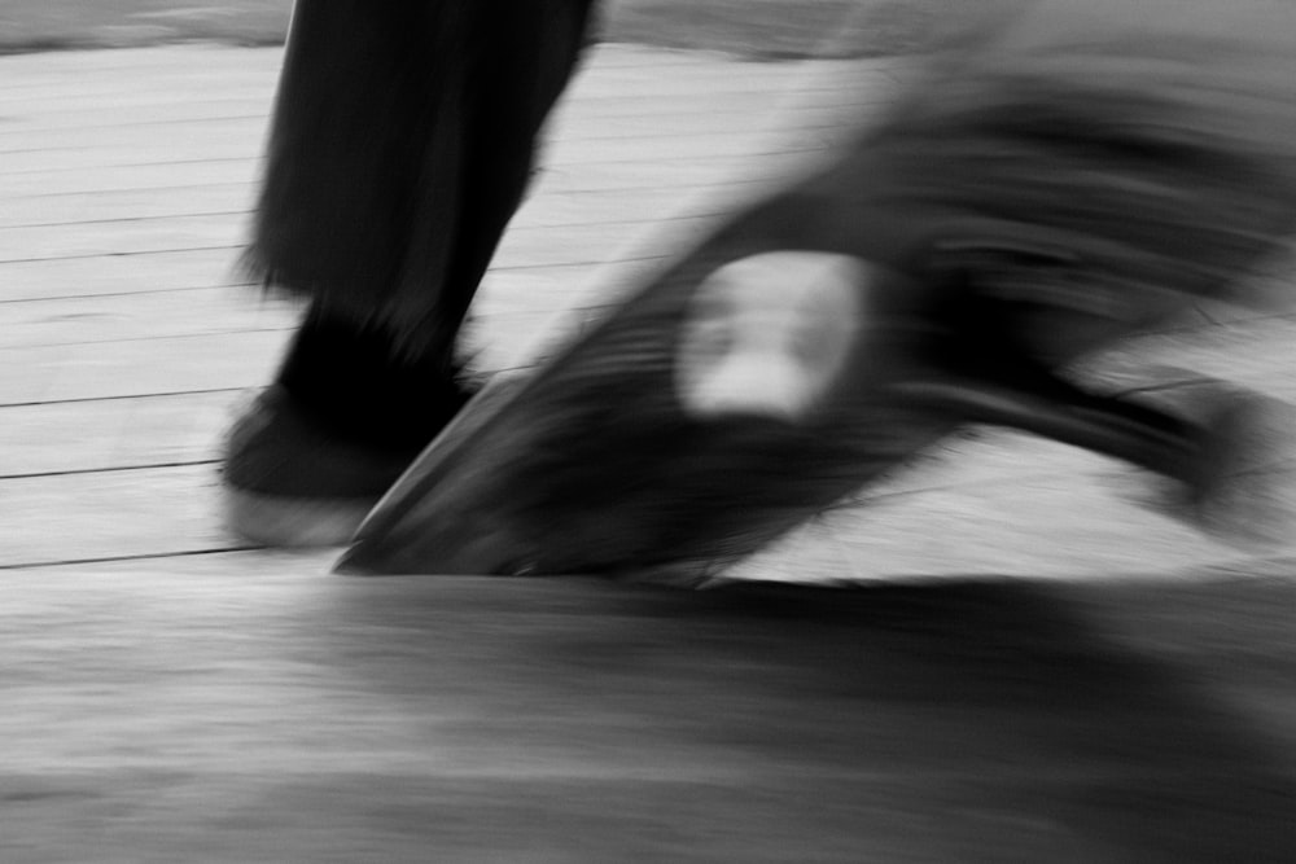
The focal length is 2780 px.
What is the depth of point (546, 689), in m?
1.070
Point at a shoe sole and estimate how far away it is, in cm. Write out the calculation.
Pixel: (293, 518)
Opposite edges: (224, 514), (363, 521)
Size in the image = √((363 − 224)² + (521 − 514)²) = 139 px
Actual size ≈ 10.8 cm
Depth = focal length × actual size ÷ size in the image = 2780 × 10.8 ÷ 139 = 216.0 cm
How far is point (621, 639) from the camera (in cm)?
109.2
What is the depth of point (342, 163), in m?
2.194
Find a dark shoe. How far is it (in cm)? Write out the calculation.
Pixel: (300, 477)
Opposite edges: (227, 464), (385, 490)
Size in the image = √((385 − 227)² + (490 − 464)²) = 160 px
Actual size ≈ 12.7 cm
Depth = focal length × actual size ÷ size in the image = 2780 × 12.7 ÷ 160 = 220.7 cm
